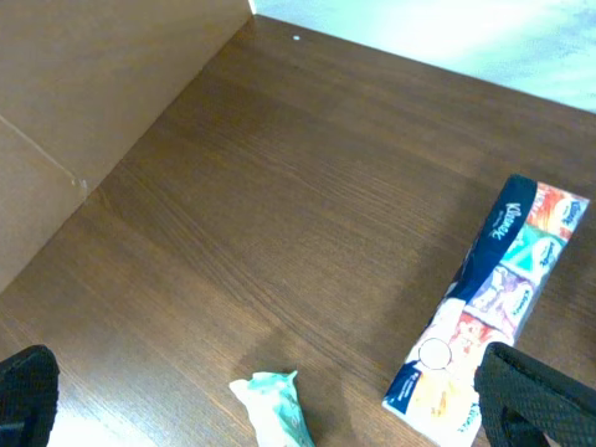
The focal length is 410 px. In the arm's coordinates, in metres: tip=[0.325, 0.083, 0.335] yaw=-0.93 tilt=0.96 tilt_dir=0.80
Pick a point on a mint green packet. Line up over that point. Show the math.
Mint green packet: at (266, 392)
Spot straight below the gripper: (356, 419)
Gap right in the picture ≈ -0.079 m
Gap up in the picture ≈ 0.021 m
Picture right, in the arm's axes = (cos(yaw), sin(yaw)) = (cos(-0.93), sin(-0.93)) = (0.598, -0.802)
Picture up, in the arm's axes = (-sin(yaw), cos(yaw)) = (0.802, 0.598)
Move = gap right × picture right + gap up × picture up = -0.079 × (0.598, -0.802) + 0.021 × (0.802, 0.598) = (-0.030, 0.076) m
New position = tip + move = (0.325, 0.083) + (-0.030, 0.076) = (0.295, 0.159) m
Length of the move = √((-0.030)² + 0.076²) = 0.082 m
Already lined up (within 0.02 m)? 0.082 ≥ 0.02, so no
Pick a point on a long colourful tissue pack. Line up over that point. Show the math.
Long colourful tissue pack: at (484, 309)
Spot straight below the gripper: (356, 419)
Gap right in the picture ≈ 0.123 m
Gap up in the picture ≈ 0.085 m
Picture right, in the arm's axes = (cos(yaw), sin(yaw)) = (cos(-0.93), sin(-0.93)) = (0.598, -0.802)
Picture up, in the arm's axes = (-sin(yaw), cos(yaw)) = (0.802, 0.598)
Move = gap right × picture right + gap up × picture up = 0.123 × (0.598, -0.802) + 0.085 × (0.802, 0.598) = (0.142, -0.048) m
New position = tip + move = (0.325, 0.083) + (0.142, -0.048) = (0.467, 0.035) m
Length of the move = √(0.142² + (-0.048)²) = 0.150 m
Already lined up (within 0.02 m)? 0.150 ≥ 0.02, so no
